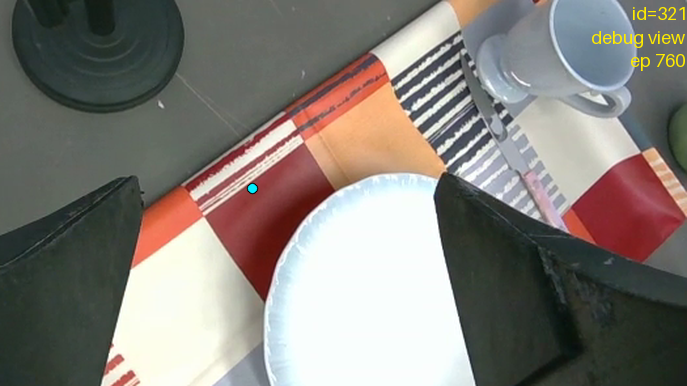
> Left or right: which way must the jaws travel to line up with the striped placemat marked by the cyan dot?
left
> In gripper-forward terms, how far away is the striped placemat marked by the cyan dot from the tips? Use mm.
116 mm
